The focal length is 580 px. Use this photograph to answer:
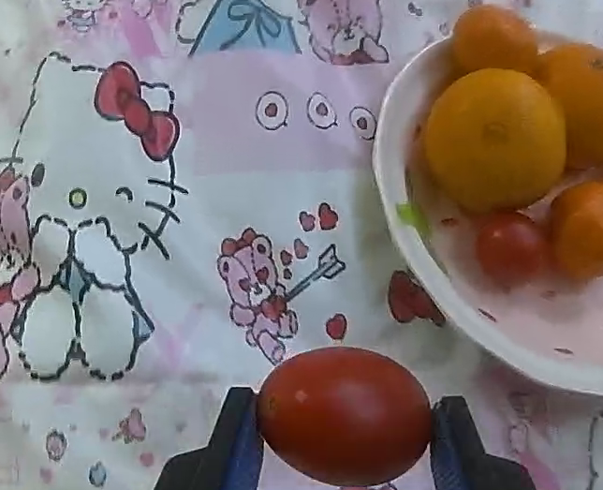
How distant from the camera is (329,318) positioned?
229 millimetres

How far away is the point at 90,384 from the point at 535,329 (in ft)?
0.593

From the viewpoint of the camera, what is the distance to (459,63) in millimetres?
259

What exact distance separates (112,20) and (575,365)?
25.2 cm

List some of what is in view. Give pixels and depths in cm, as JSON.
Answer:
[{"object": "pink Hello Kitty cloth", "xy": [80, 186], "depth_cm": 21.4}, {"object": "red oval tomato", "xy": [343, 430], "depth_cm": 10.9}, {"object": "small red tomato", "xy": [510, 245], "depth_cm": 22.9}]

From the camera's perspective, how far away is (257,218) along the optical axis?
23.5cm

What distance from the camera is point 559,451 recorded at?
218 mm

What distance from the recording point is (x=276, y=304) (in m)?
0.228

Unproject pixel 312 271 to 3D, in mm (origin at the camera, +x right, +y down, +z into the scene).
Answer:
(4, 11, 233)

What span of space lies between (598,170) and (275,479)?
0.216 metres

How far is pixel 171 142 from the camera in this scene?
0.238 metres

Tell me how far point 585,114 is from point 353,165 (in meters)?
0.111

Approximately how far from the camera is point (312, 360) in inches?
4.62

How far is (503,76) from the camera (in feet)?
0.736

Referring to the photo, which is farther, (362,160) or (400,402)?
(362,160)

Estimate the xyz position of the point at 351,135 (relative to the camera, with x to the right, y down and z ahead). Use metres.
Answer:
(0.022, -0.049, 0.252)

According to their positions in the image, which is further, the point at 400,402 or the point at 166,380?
the point at 166,380

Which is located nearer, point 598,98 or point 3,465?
point 3,465
